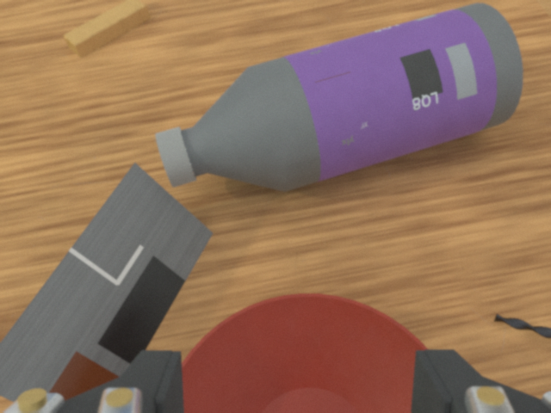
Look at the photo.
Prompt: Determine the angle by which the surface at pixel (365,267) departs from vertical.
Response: 90°

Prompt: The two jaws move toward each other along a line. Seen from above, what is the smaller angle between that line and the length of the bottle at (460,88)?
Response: 17°

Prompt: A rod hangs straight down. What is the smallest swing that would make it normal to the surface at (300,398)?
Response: 0°

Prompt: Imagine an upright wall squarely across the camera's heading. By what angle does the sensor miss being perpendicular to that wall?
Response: 35°

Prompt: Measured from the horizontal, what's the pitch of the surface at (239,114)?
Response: 35°

